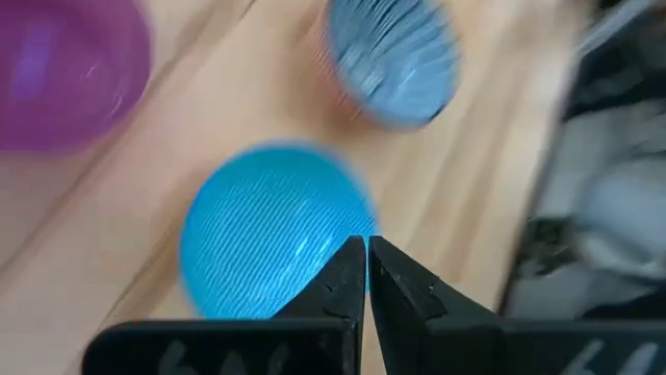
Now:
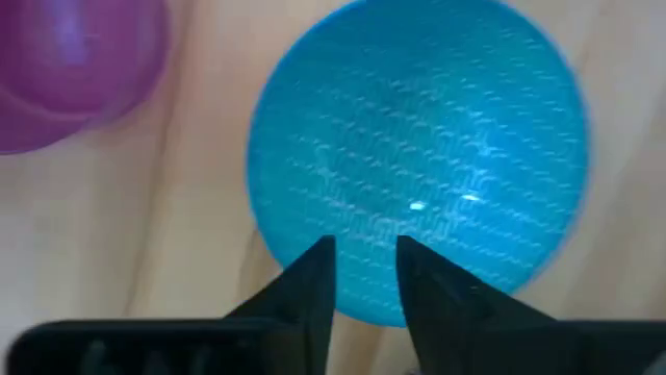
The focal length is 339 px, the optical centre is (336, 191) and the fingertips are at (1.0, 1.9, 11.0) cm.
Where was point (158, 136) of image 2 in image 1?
[72, 181]
